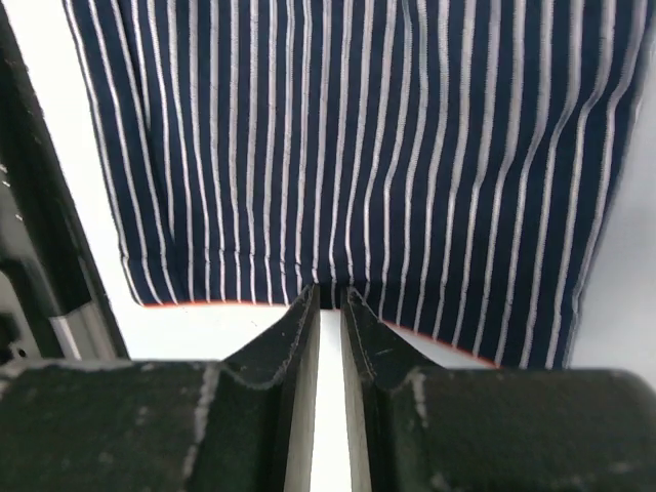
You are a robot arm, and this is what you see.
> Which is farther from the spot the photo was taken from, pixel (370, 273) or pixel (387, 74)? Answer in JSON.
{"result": "pixel (370, 273)"}
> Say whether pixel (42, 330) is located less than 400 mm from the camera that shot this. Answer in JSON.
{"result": true}
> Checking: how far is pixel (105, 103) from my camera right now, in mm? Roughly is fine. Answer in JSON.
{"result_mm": 137}
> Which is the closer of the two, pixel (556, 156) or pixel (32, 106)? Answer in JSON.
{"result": "pixel (556, 156)"}
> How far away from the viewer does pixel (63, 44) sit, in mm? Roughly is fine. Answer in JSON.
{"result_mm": 157}
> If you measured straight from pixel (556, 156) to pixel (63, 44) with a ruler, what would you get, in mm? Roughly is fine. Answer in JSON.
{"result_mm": 185}
